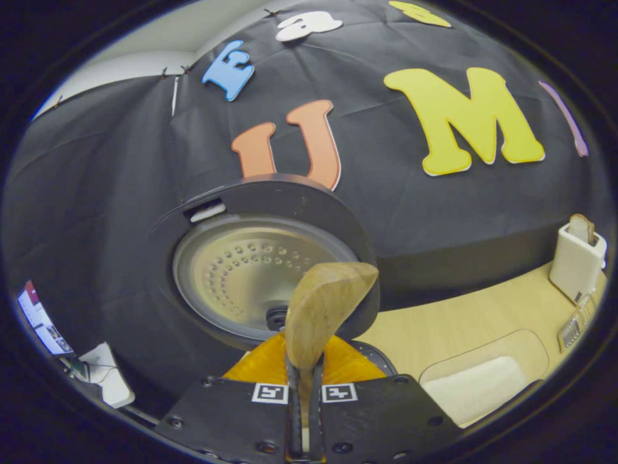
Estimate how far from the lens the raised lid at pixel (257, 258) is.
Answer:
14.2 cm.
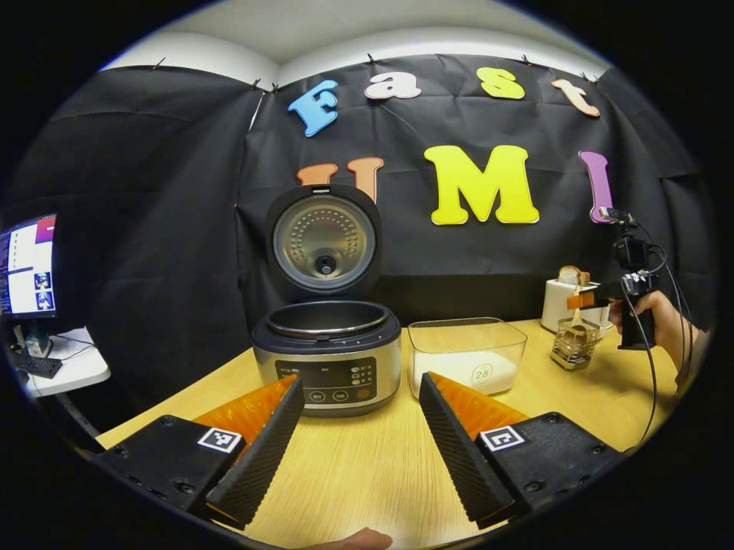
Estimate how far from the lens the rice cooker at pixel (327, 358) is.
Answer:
24.1 cm.
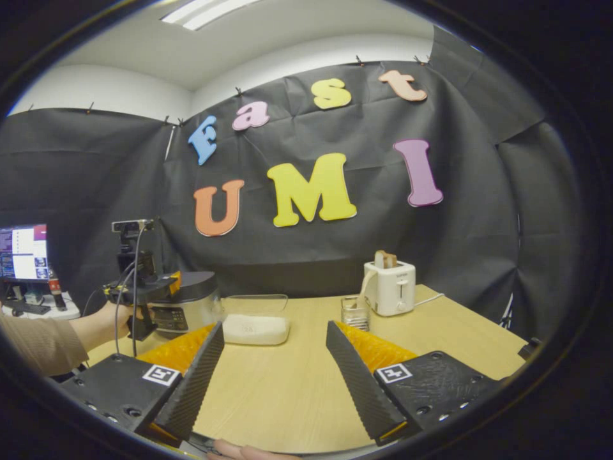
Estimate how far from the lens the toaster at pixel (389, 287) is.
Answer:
56.3 cm.
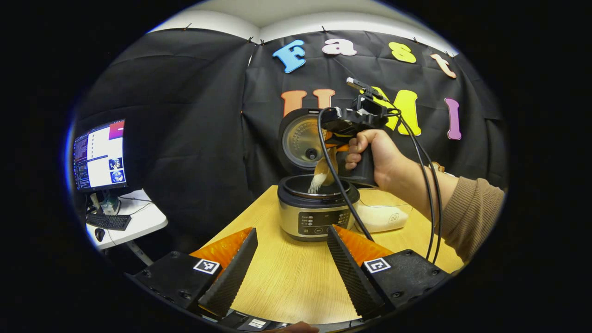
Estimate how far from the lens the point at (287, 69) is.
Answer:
74.5 cm.
